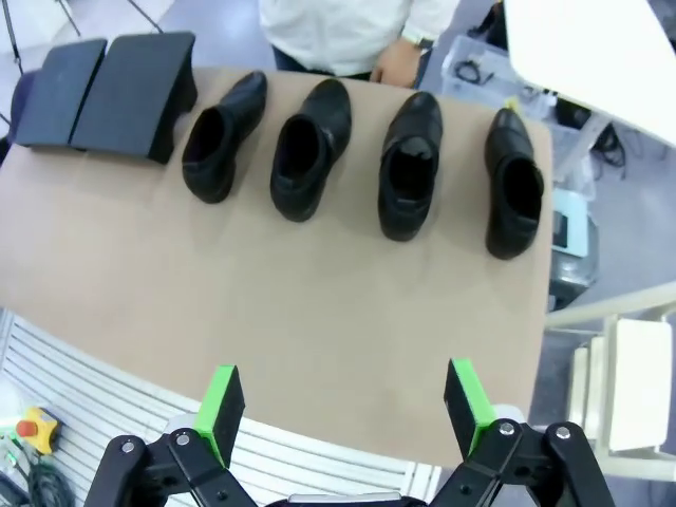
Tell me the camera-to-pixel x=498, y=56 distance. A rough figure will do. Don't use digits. One hundred sixty-seven centimetres
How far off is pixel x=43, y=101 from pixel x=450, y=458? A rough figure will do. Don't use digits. One hundred two centimetres
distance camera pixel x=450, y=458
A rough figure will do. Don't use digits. Forty-six centimetres
